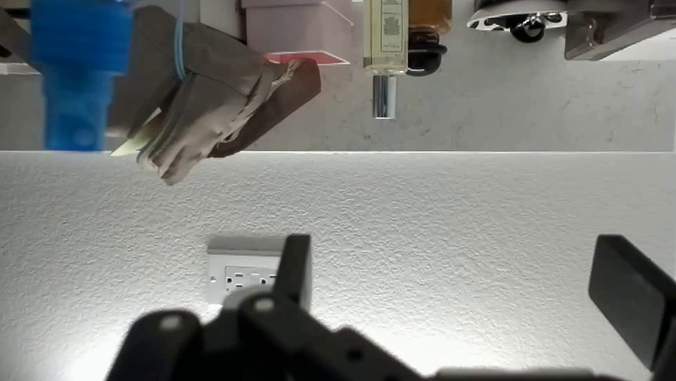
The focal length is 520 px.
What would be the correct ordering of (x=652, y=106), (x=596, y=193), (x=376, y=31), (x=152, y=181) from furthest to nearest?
(x=152, y=181), (x=596, y=193), (x=652, y=106), (x=376, y=31)

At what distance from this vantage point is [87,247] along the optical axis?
643 millimetres

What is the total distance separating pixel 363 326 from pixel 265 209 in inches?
6.94

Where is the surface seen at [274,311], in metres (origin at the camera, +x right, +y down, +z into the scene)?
(-0.014, 0.026, 0.113)

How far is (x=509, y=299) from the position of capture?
57.0 centimetres

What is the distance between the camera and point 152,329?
0.10 metres

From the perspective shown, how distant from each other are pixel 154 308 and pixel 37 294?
157 mm

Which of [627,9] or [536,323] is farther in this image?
[536,323]

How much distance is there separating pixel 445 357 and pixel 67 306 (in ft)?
1.54

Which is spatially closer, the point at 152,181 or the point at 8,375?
the point at 152,181

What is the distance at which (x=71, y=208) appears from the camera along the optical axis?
0.64 m

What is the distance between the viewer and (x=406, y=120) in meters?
0.54

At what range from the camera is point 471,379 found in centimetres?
9.3

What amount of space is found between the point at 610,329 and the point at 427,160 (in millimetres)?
272

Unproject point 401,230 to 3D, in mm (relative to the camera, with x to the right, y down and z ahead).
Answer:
(71, 45, 577)

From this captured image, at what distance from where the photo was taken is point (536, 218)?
1.812 feet

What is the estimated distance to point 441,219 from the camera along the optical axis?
568 millimetres

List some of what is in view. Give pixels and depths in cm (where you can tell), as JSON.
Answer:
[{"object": "pink box", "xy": [295, 20], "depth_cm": 43.6}, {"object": "glass bottle", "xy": [385, 20]}]
